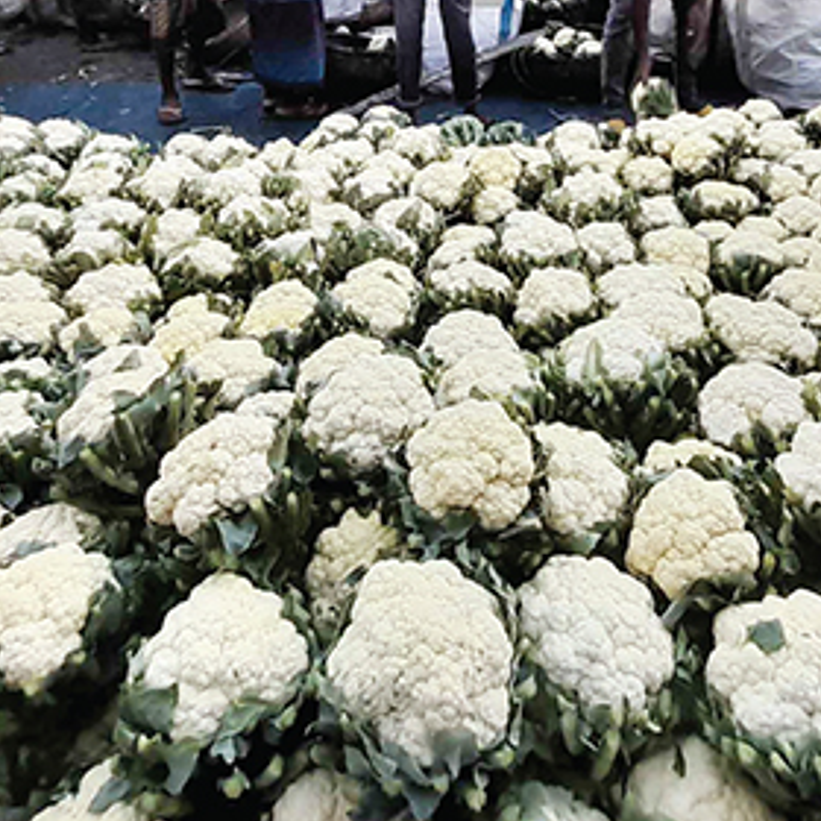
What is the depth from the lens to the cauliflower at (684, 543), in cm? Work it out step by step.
Edge pixels: (624, 552), (761, 552)
True span parallel to the image plane ≈ 16.1 cm
Span in pixels = 761 - 624 = 137 px
Focal length ≈ 960 px
Distance from the camera = focal length * true span / span in pixels = 960 * 16.1 / 137 = 112.8 cm
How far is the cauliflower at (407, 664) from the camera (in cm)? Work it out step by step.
Edge pixels: (426, 561), (426, 767)
True span parallel to the image plane ≈ 20.7 cm
Span in pixels = 767 - 561 = 206 px
Distance from the camera = focal length * true span / span in pixels = 960 * 20.7 / 206 = 96.5 cm
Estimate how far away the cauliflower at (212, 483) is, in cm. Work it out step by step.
Edge pixels: (144, 506), (277, 440)
True span parallel to the image plane ≈ 18.5 cm
Span in pixels = sqrt((277 - 144)^2 + (506 - 440)^2) = 148 px
Distance from the camera = focal length * true span / span in pixels = 960 * 18.5 / 148 = 120.0 cm
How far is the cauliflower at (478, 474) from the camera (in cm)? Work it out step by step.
Edge pixels: (485, 401), (485, 531)
True span parallel to the image plane ≈ 15.8 cm
Span in pixels = 531 - 401 = 130 px
Distance from the camera = focal length * true span / span in pixels = 960 * 15.8 / 130 = 116.7 cm
